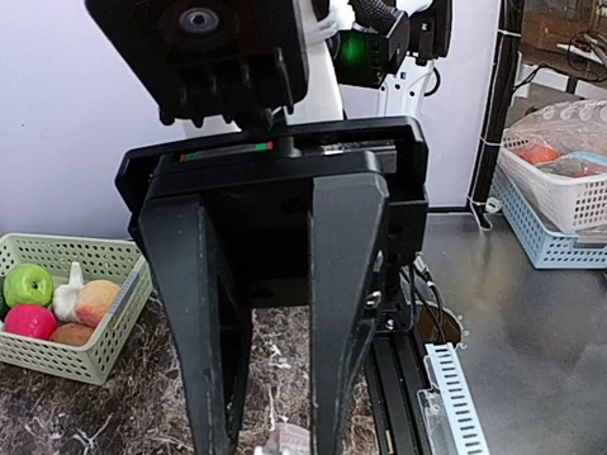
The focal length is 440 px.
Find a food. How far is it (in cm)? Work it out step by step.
Pixel: (94, 302)
Edges: (81, 322), (106, 280)
Apparent size = √((106 − 81)² + (322 − 280)²) = 49 px
Actual size ≈ 6.5 cm
Depth = focal length × actual size ÷ apparent size = 440 × 6.5 ÷ 49 = 58.4 cm
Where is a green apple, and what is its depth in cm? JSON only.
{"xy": [29, 283], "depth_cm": 55.8}
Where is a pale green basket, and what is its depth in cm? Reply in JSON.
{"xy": [117, 261], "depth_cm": 62.8}
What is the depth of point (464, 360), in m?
0.520
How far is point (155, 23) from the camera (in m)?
0.067
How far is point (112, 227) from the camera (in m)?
0.828
